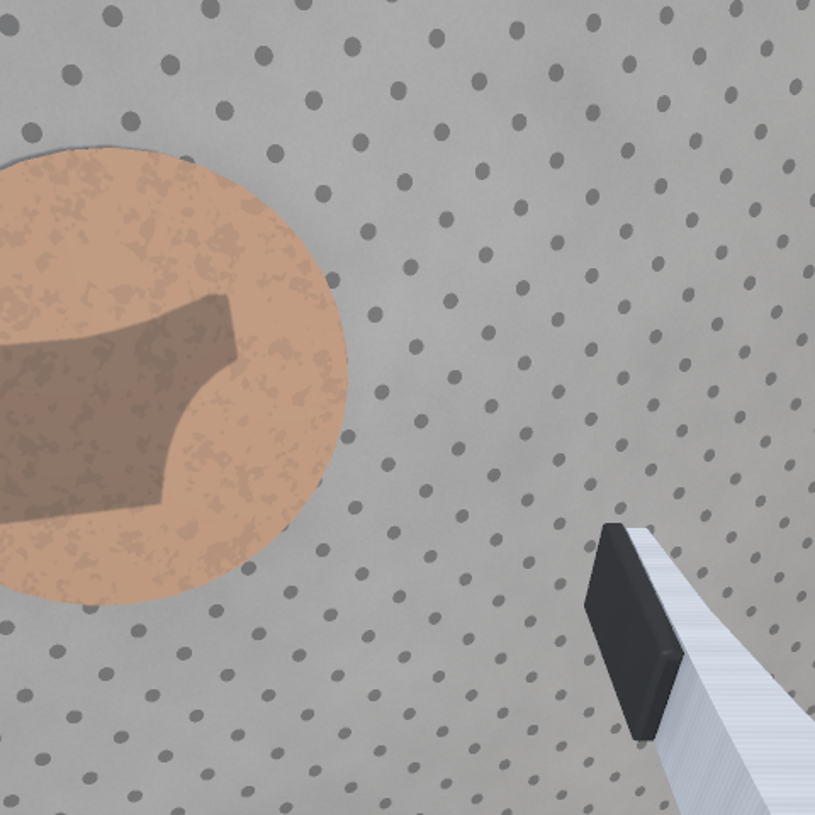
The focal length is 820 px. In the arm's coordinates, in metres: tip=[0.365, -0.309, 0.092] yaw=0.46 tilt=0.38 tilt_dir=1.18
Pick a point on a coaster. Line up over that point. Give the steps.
Coaster: pixel (104, 376)
Going straight down, the gripper lands at: (153, 362)
Gap right in the image ≈ -0.011 m
Gap up in the image ≈ -0.001 m
Image right, in the arm's axes = (cos(yaw), sin(yaw)) = (cos(0.46), sin(0.46)) = (0.896, 0.444)
Image up, in the arm's axes = (-sin(yaw), cos(yaw)) = (-0.444, 0.896)
Move = gap right * image right + gap up * image up = -0.011 * (0.896, 0.444) + (-0.001) * (-0.444, 0.896) = (-0.009, -0.006) m
Goal = tip + move = (0.365, -0.309) + (-0.009, -0.006) = (0.356, -0.315) m
Distance to move = sqrt((-0.009)^2 + (-0.006)^2) = 0.011 m
Lined up before the move (within 0.02 m)? 0.011 < 0.02, so yes
